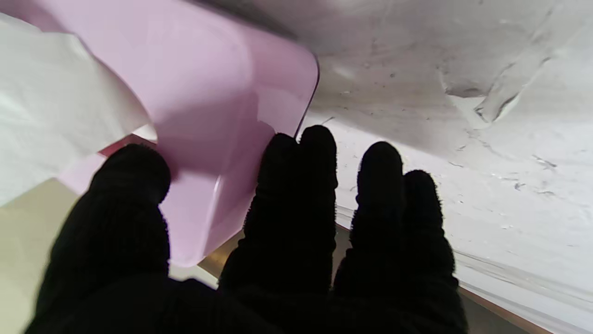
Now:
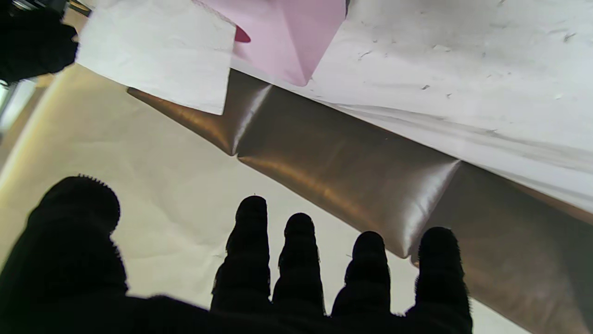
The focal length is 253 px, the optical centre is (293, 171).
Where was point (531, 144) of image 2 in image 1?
[476, 259]
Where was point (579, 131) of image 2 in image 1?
[522, 256]
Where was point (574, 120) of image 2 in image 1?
[518, 247]
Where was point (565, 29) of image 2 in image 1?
[518, 180]
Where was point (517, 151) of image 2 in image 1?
[463, 262]
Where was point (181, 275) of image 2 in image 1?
out of view
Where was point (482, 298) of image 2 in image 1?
out of view
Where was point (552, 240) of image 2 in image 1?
out of view
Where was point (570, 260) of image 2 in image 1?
out of view
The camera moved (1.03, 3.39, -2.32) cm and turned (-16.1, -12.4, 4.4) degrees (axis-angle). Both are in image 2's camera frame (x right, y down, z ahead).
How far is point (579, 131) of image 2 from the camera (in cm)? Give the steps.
In image 1: (522, 256)
Lens distortion: too large to triangulate
Depth by eye: about 20.4 cm
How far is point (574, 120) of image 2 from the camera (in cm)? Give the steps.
In image 1: (518, 247)
Lens distortion: too large to triangulate
Depth by eye: about 19.4 cm
